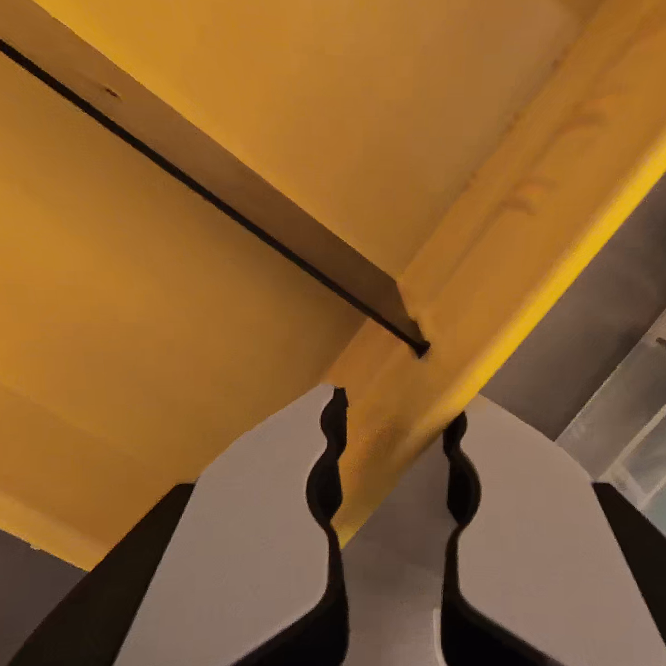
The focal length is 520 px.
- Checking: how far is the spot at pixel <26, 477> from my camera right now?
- about 206 mm
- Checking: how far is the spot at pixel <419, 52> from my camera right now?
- about 190 mm
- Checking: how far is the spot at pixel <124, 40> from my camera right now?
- about 198 mm
